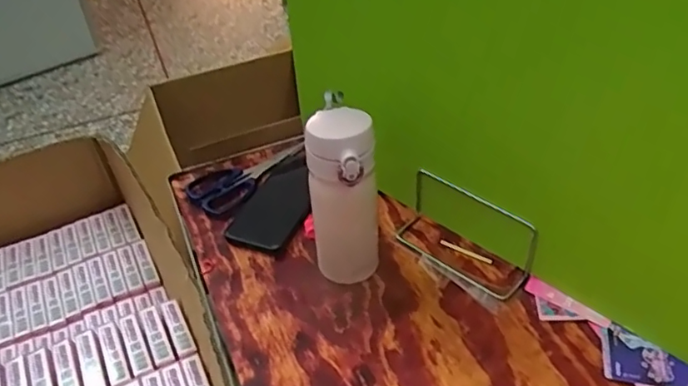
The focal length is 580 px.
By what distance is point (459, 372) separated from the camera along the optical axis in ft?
1.79

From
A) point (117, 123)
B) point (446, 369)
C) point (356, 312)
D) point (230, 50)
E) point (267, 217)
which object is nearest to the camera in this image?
point (446, 369)

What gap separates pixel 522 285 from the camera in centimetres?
61.4

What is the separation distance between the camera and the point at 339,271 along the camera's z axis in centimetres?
60.9

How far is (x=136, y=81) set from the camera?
74.75 inches

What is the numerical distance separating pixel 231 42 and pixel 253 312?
1.70 metres

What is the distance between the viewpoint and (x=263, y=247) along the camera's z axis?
672 mm

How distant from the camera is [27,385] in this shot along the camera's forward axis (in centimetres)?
63.2

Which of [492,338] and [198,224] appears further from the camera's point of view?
[198,224]

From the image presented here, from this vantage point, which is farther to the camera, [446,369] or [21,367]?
[21,367]

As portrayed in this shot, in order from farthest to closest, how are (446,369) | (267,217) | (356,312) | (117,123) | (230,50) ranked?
(230,50), (117,123), (267,217), (356,312), (446,369)

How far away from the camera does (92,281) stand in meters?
0.81

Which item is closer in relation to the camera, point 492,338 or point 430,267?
point 492,338

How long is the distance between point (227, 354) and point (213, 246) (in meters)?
0.15

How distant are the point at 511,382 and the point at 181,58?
1756 mm

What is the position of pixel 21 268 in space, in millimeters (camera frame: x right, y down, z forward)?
(-458, 107, 825)

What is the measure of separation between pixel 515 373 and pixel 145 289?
1.640 feet

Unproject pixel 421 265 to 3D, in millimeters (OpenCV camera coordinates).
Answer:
(85, 80, 640)

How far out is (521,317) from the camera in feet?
1.92

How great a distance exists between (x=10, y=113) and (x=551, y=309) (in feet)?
5.47

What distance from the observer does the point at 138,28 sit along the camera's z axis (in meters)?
2.07

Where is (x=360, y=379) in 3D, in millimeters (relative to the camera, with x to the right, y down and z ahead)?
(15, 175, 545)

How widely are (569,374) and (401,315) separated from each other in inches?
6.52
